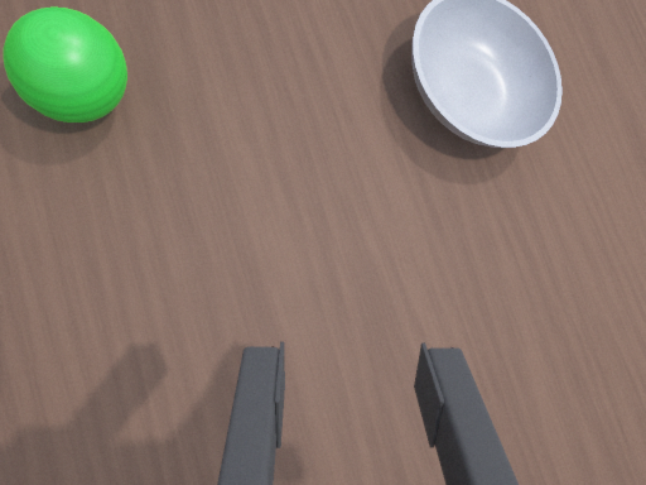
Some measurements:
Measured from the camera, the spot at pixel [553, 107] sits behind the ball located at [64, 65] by 3.2 inches.
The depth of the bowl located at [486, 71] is 9.7 inches.
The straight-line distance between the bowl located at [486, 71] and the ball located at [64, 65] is 8.1 inches.
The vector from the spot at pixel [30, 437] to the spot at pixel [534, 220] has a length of 9.6 inches.
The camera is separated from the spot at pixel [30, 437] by 6.1 inches.
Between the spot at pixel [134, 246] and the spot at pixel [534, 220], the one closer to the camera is the spot at pixel [134, 246].
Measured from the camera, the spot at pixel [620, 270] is 9.9 inches away.
